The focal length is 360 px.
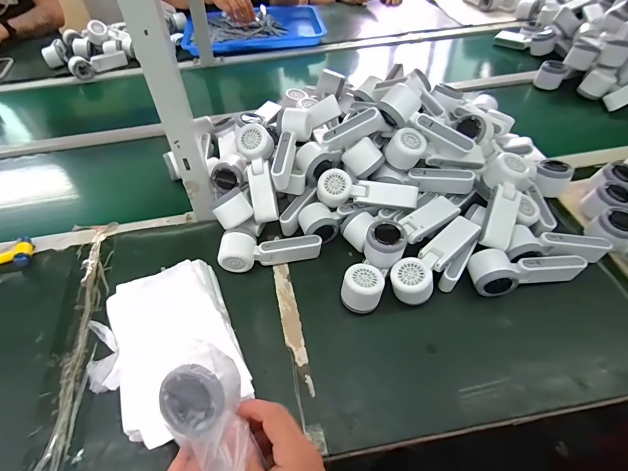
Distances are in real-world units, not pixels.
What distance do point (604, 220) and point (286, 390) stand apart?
567 millimetres

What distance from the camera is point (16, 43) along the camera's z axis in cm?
121.0

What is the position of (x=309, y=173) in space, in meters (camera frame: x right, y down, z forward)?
(-0.010, -0.108, 0.619)

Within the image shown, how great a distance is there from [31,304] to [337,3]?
1495mm

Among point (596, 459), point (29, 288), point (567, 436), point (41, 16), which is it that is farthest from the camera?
point (41, 16)

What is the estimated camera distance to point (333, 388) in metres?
0.477

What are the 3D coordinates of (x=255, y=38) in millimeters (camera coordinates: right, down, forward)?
(-196, -650, 1160)

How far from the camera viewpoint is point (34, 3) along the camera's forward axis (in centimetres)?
125.1

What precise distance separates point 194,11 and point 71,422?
1046 millimetres

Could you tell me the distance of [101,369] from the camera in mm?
473

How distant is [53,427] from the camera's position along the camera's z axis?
1.419ft

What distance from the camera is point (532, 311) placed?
552 mm

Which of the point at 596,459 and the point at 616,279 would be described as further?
the point at 596,459

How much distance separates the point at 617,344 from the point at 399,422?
33.3cm

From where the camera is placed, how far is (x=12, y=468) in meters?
0.403

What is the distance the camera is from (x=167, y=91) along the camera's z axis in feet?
1.516

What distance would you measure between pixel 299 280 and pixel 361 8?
1321 millimetres

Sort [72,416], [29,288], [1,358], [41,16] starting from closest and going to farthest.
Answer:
[72,416] < [1,358] < [29,288] < [41,16]

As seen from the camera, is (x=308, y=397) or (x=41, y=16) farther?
(x=41, y=16)

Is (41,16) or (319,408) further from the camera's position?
(41,16)

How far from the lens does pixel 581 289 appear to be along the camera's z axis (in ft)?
1.891

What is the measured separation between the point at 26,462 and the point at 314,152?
0.589 m

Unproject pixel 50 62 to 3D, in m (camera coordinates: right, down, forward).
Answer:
(-0.843, -0.554, 1.074)
